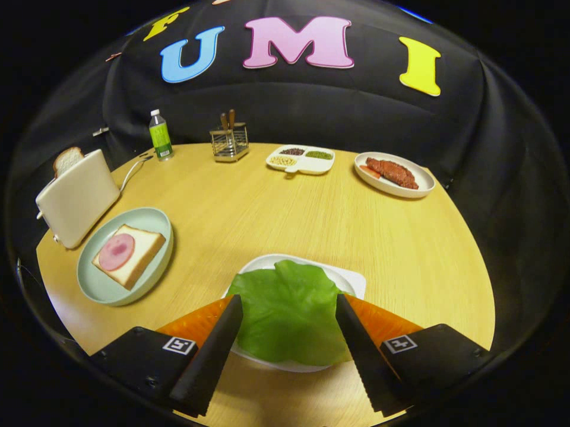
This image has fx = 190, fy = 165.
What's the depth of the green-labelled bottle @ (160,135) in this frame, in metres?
Depth: 0.505 metres.
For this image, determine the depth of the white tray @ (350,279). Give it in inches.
Roughly 7.4 inches from the viewpoint.
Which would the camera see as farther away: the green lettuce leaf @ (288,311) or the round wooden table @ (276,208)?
That would be the round wooden table.
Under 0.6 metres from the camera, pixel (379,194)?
Yes
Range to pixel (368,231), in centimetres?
That's 26.7 centimetres.
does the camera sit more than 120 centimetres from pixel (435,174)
No
